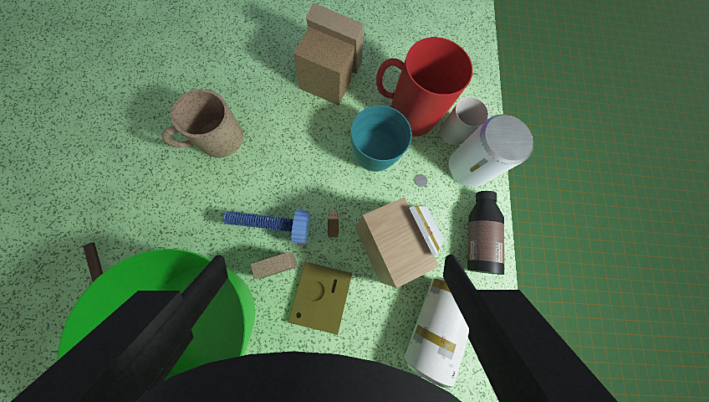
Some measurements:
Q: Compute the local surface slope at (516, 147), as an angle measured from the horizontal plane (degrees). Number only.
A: 0
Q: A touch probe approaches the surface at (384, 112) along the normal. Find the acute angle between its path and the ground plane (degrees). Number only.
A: 4
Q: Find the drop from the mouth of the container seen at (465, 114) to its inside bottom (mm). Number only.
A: 65
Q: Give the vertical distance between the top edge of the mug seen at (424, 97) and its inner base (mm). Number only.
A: 117
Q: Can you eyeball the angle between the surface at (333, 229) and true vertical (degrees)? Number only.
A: 90
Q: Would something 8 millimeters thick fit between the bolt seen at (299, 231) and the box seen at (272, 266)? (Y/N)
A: Y.
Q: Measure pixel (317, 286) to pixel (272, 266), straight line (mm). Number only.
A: 83
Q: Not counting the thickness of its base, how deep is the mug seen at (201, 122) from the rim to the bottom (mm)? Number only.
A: 70
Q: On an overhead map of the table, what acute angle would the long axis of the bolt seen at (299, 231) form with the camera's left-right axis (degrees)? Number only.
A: 6
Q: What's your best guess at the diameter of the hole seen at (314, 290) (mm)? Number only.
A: 28
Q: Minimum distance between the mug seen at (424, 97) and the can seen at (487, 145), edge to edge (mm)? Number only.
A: 50
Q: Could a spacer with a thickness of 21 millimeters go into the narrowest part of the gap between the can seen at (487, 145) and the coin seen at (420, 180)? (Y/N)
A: Y.
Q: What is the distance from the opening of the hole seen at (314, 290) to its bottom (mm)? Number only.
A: 4
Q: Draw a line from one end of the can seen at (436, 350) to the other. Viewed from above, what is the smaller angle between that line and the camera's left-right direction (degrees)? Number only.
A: 65
